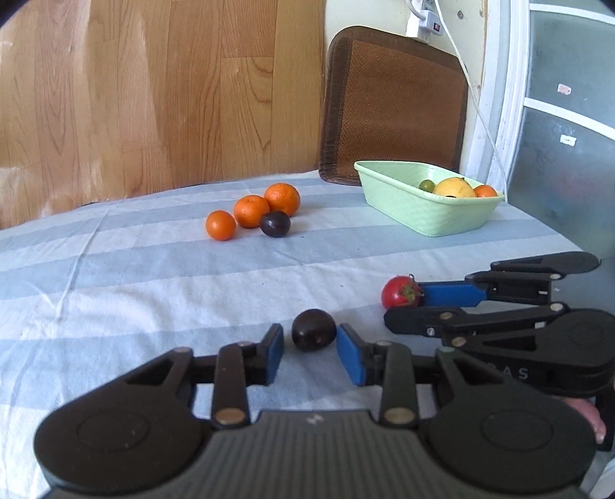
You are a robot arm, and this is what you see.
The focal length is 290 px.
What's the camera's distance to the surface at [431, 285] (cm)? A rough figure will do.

About 19 centimetres.

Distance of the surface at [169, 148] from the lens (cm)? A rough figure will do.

About 41 centimetres.

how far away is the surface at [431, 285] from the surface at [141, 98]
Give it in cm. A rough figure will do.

About 49 centimetres.

